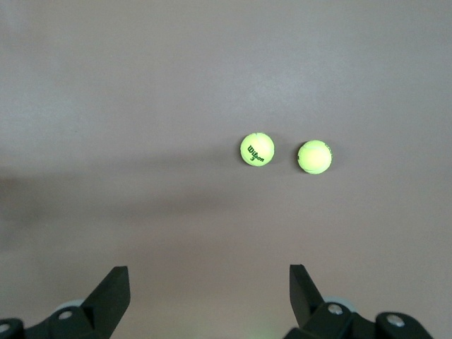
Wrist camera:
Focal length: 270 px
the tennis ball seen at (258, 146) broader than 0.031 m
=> Yes
